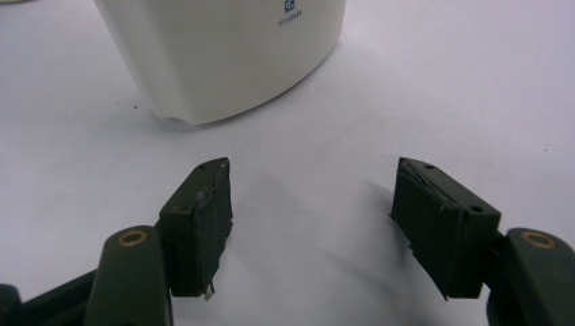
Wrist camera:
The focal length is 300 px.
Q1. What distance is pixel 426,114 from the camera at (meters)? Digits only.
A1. 0.129

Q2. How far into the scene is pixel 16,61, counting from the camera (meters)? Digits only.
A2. 0.148

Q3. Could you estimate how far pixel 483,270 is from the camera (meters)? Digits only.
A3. 0.065

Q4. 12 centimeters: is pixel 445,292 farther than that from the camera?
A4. no

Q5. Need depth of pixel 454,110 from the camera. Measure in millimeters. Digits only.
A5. 130

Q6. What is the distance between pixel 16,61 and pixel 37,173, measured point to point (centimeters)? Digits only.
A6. 7.3

